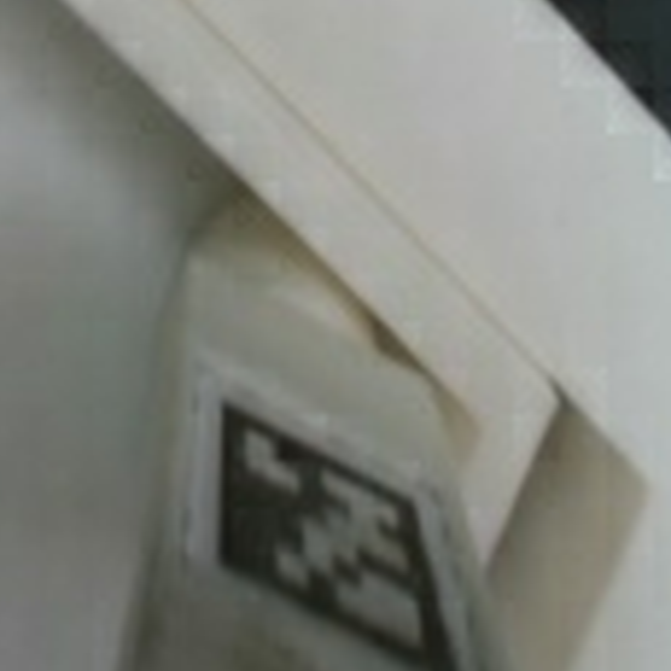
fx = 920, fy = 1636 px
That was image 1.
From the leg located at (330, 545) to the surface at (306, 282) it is 1.5in.
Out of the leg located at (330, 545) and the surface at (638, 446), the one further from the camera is the surface at (638, 446).
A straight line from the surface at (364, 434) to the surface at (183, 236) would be 1.7in long.
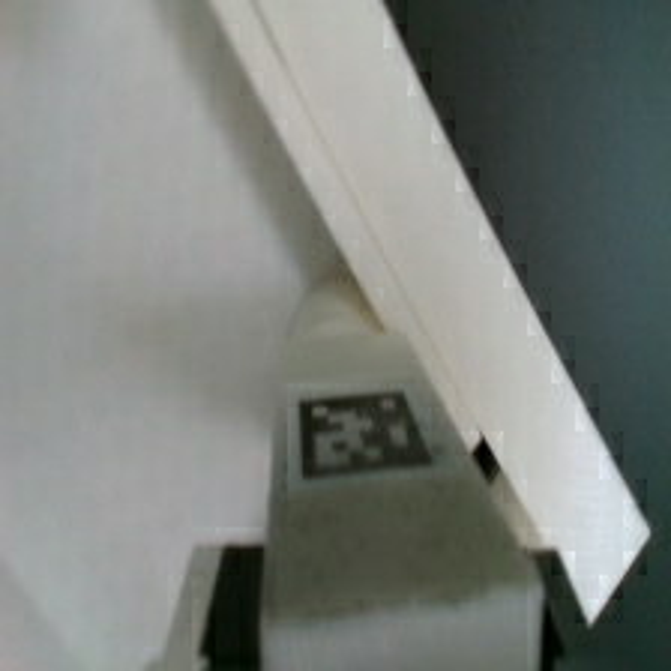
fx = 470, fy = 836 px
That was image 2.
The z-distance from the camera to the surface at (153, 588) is 6.0in.
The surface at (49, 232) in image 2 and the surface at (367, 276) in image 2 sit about 3.8in from each other.
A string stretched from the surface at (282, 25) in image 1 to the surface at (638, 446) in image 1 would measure 2.1in.
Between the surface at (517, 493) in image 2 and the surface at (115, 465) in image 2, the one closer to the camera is the surface at (517, 493) in image 2.
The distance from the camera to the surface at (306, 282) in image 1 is 4.6in.
